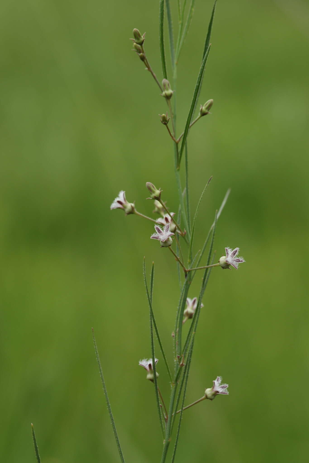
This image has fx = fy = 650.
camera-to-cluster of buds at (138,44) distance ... 22 cm
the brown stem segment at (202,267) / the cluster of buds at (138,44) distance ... 8 cm
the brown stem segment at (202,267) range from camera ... 20 cm
